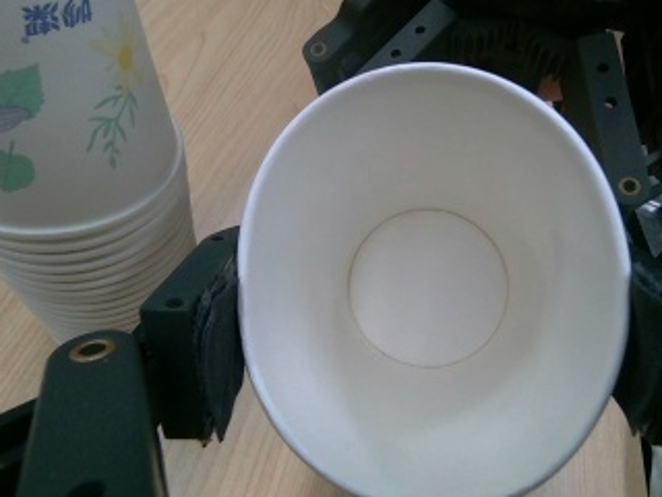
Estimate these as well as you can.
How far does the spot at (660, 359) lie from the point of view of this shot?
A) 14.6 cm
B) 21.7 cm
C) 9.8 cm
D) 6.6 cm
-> D
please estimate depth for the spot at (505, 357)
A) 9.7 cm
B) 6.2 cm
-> A
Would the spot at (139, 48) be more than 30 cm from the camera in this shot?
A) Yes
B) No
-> B
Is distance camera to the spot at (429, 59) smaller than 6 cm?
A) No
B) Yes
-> A
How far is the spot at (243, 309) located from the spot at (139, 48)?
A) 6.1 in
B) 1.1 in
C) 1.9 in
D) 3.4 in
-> D
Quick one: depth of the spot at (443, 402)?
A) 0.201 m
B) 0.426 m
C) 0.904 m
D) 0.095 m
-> D
